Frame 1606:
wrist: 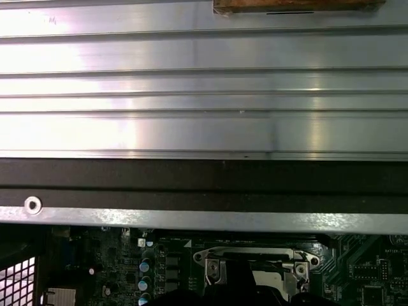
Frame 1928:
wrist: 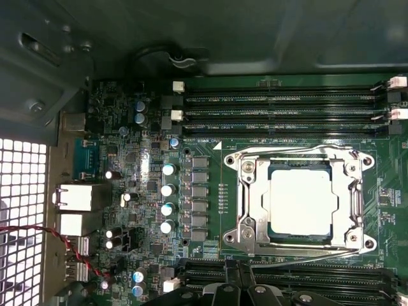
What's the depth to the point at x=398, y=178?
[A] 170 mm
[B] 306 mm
[A] 170 mm
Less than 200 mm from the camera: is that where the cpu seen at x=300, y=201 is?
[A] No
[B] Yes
[B] Yes
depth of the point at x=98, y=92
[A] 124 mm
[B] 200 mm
[B] 200 mm
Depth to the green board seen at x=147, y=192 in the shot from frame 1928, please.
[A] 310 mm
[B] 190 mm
[B] 190 mm
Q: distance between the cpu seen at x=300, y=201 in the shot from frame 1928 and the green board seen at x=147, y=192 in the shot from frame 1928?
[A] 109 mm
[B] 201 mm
[A] 109 mm
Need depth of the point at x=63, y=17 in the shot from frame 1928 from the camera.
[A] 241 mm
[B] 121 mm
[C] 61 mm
[B] 121 mm
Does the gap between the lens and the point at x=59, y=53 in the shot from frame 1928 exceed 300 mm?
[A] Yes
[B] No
[B] No
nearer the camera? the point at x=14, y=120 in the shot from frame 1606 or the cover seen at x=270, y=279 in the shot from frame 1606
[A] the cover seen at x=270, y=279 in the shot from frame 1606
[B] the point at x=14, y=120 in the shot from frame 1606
[A] the cover seen at x=270, y=279 in the shot from frame 1606
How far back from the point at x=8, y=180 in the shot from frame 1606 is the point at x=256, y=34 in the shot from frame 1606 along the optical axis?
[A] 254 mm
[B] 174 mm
[B] 174 mm
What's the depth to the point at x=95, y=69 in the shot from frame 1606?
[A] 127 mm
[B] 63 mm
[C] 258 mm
[C] 258 mm
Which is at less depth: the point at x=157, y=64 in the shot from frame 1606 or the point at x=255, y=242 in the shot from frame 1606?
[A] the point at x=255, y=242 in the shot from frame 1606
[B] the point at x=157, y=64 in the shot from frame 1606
[A] the point at x=255, y=242 in the shot from frame 1606
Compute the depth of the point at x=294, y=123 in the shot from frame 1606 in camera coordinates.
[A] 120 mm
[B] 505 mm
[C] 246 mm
[C] 246 mm
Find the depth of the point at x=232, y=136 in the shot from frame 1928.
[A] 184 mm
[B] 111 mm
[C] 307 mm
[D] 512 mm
[A] 184 mm
